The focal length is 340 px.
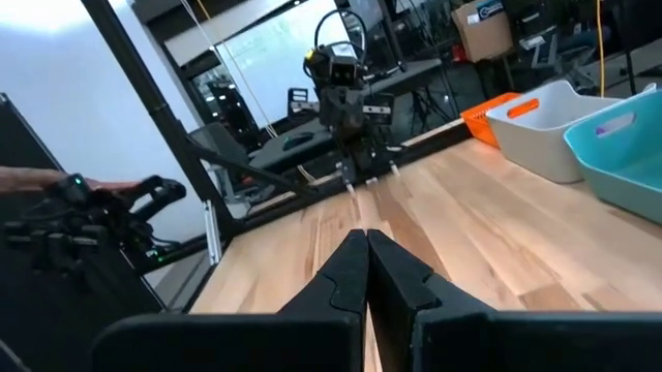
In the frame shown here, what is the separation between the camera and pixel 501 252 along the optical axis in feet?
1.205

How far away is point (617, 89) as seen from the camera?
8.680 ft

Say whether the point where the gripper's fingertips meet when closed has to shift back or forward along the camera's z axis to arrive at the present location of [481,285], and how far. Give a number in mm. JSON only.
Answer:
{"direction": "forward", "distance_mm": 227}

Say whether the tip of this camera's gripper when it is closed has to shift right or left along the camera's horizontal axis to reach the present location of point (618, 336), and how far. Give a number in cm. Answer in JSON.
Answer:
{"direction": "right", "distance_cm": 1.8}

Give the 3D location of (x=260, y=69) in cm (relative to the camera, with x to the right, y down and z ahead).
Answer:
(-72.7, -109.1, 314.1)

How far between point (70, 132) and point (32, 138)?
0.277 metres

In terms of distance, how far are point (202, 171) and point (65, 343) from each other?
6.321ft

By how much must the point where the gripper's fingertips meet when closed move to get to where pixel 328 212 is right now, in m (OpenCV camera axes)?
(-0.029, 0.037, 0.585)

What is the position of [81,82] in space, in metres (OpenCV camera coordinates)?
(-1.997, -0.806, 2.575)

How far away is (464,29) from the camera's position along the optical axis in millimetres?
2180

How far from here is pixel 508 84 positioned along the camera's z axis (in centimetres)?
346.4

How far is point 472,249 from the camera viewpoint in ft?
1.286

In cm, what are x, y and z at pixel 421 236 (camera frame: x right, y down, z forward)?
(11.7, 7.1, 46.5)

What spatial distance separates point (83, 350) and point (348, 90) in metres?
2.342

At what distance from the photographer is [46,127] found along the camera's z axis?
2228 mm

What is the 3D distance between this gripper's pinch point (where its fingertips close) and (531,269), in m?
0.291

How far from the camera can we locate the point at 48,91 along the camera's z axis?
7.597 ft

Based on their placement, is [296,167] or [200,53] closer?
[296,167]

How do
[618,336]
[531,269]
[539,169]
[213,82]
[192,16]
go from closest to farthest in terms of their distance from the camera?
[618,336], [531,269], [539,169], [192,16], [213,82]

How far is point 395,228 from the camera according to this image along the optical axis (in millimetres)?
514

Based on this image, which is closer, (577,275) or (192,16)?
(577,275)

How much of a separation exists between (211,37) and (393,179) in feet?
10.847

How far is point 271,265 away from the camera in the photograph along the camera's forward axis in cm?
58.4

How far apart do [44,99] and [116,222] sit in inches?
87.98

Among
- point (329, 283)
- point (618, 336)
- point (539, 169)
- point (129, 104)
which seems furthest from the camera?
point (129, 104)

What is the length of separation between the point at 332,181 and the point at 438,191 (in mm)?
311
